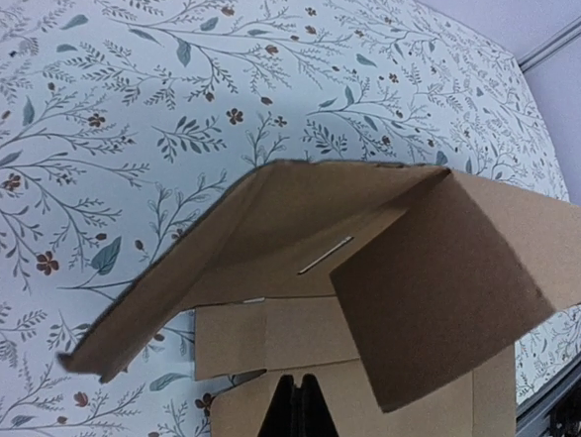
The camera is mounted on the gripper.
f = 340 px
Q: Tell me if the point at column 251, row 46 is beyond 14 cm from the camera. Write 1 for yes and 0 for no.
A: 1
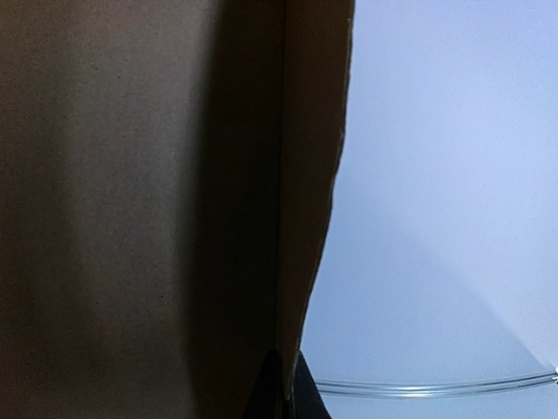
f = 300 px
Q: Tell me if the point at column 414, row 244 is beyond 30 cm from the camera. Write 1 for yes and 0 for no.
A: 1
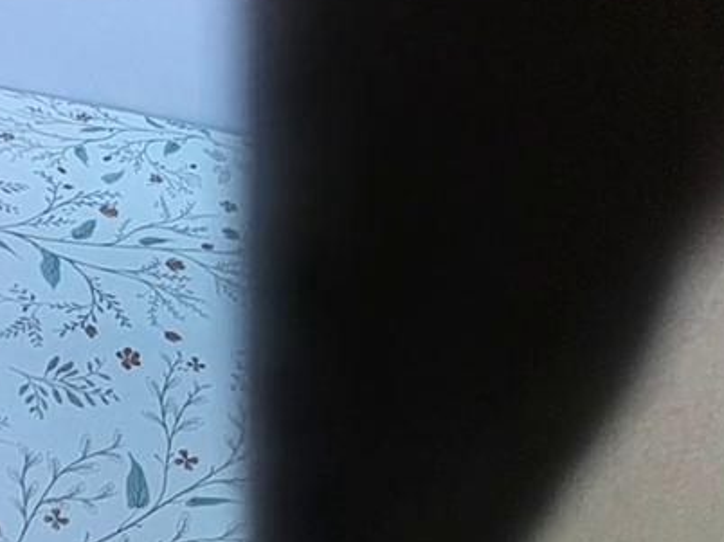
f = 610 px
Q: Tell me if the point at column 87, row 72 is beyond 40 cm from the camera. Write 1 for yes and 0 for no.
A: 1
